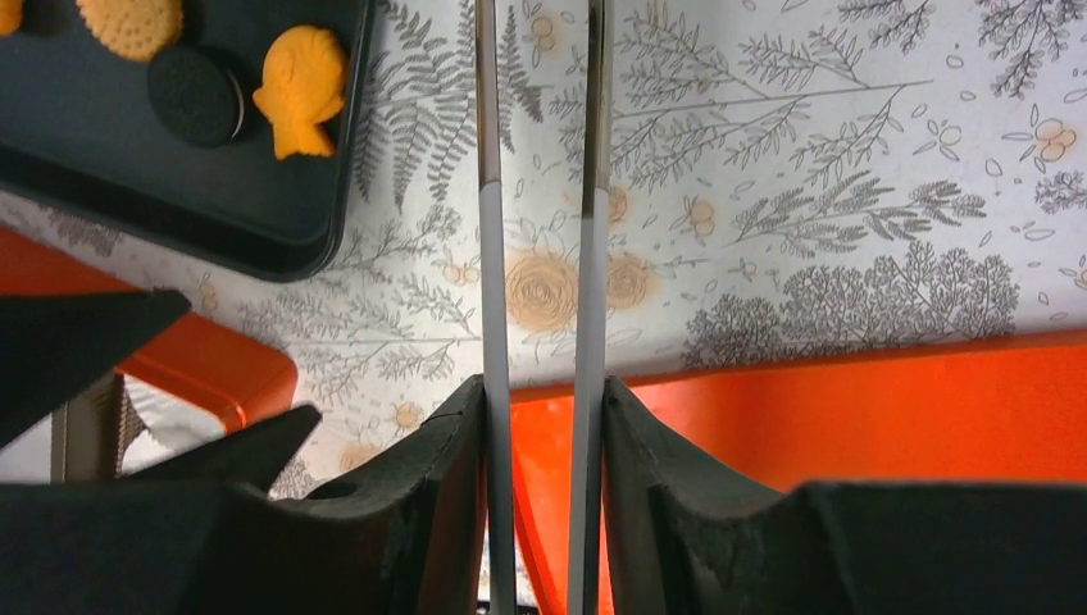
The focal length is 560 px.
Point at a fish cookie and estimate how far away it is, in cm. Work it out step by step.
Pixel: (300, 95)
Opposite edges: (257, 90), (343, 96)
Apparent size = √((343 − 257)² + (96 − 90)²) = 86 px
Physical size ≈ 3.9 cm
Depth = focal length × physical size / apparent size = 560 × 3.9 / 86 = 25.4 cm
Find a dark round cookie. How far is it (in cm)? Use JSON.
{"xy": [194, 92], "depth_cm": 26.1}
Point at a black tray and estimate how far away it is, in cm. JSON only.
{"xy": [239, 208], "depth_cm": 29.6}
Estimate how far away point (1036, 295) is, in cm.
25.5
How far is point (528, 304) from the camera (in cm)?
29.4
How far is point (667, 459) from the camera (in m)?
0.085
